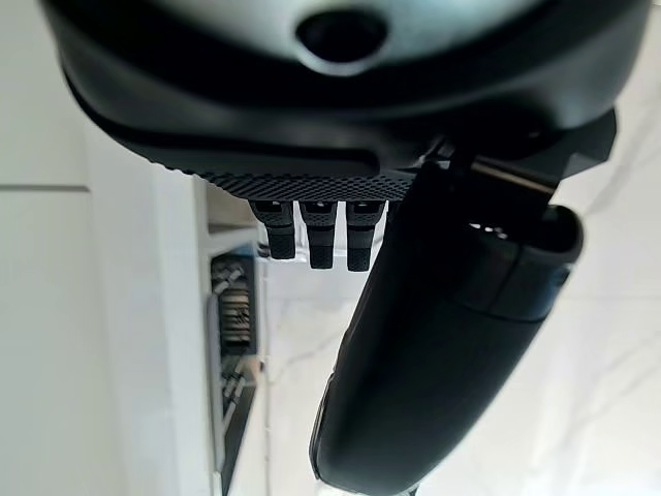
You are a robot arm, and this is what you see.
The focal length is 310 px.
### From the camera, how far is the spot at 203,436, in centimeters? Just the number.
28

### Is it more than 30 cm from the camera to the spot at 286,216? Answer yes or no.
No

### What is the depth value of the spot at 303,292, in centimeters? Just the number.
82

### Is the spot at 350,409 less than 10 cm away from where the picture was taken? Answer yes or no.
Yes

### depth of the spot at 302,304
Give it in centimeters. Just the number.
83

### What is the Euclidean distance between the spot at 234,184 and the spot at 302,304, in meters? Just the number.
0.76

